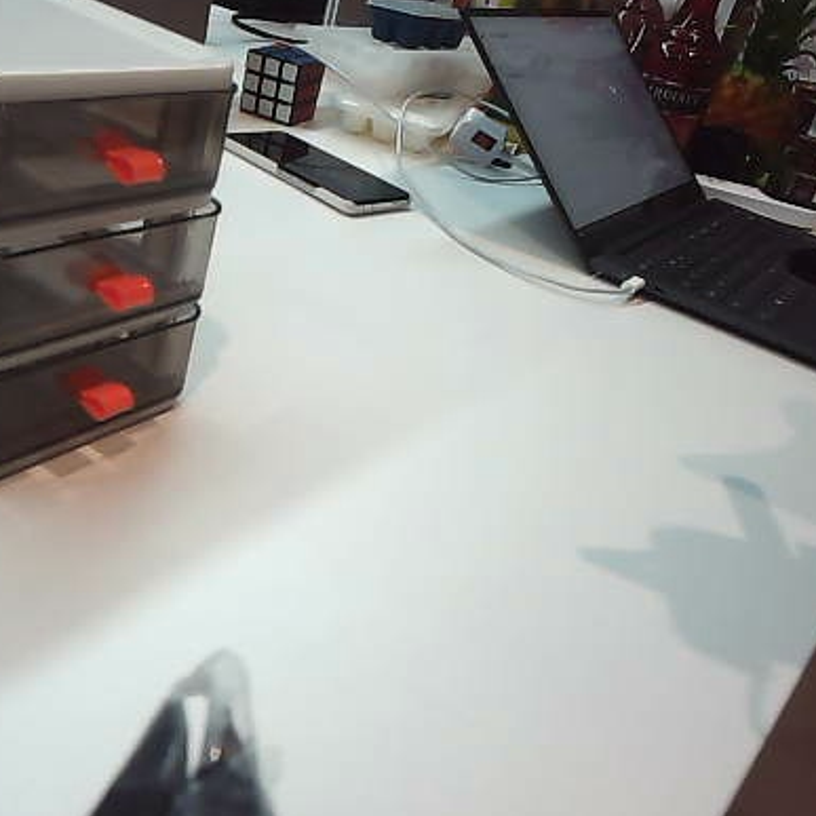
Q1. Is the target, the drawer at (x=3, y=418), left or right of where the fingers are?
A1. left

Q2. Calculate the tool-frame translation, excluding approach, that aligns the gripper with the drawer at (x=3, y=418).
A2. left by 10.2cm; down by 11.7cm

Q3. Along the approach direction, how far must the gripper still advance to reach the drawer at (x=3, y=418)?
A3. approx. 24.2cm

